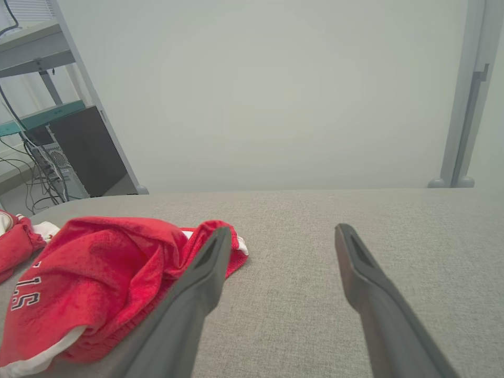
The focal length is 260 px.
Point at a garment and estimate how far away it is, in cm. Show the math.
Location: (103, 273)
Opposite edges: (66, 223), (134, 327)
Size in pixels = √((134 - 66)² + (327 - 223)²) = 124 px
Real size ≈ 10.5 cm
Distance from the camera = focal length × real size / size in pixels = 260 × 10.5 / 124 = 22.0 cm
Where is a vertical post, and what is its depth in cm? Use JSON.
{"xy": [45, 76], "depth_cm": 112.9}
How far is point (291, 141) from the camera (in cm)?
67.7
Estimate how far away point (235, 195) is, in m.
0.466
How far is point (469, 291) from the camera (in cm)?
23.2
